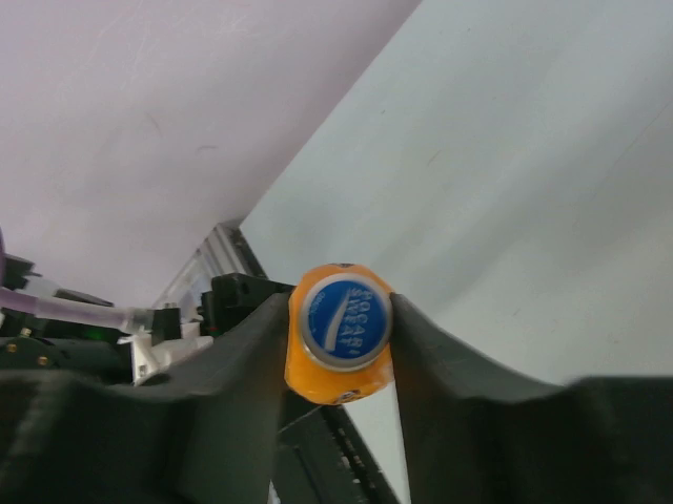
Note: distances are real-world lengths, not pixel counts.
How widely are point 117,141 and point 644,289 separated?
2.352 ft

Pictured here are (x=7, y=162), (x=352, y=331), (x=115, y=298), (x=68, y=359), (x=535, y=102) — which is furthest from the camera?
(x=115, y=298)

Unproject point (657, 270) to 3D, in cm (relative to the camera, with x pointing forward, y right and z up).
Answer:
(37.8, 29.4, -1.5)

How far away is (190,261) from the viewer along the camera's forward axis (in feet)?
2.775

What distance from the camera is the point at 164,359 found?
189 millimetres

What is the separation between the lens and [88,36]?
1.778 feet

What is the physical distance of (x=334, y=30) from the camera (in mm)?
695

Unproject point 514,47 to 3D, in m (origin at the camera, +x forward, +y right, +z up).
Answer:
(0.545, 0.232, 0.277)

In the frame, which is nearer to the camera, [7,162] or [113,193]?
[7,162]

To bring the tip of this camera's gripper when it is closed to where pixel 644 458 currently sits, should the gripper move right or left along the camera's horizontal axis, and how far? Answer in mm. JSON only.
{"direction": "right", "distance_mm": 24}

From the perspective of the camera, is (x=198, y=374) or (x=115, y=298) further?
(x=115, y=298)

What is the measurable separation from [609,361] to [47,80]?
0.748 metres

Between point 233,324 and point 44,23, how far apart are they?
0.523 meters

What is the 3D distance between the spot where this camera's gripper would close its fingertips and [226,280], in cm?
12.6

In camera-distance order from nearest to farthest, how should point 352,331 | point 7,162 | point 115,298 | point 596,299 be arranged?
1. point 352,331
2. point 596,299
3. point 7,162
4. point 115,298

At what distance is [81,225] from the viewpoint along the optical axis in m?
0.697

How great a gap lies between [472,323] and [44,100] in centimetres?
63.8

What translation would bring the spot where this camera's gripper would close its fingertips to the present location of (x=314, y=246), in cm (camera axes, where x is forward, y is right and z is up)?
(50.1, -4.0, 3.0)

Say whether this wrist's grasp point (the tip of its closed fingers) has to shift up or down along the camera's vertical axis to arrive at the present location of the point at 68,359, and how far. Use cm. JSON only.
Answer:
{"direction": "down", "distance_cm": 4.1}

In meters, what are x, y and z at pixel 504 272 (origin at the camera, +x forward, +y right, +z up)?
(0.462, 0.184, -0.020)

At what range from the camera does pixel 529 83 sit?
515mm

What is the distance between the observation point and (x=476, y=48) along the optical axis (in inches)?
22.86

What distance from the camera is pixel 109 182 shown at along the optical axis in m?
0.674

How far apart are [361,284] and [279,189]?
0.649 metres

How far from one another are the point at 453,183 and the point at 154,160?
0.489 meters

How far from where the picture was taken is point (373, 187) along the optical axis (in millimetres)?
615

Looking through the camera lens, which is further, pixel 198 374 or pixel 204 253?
pixel 204 253
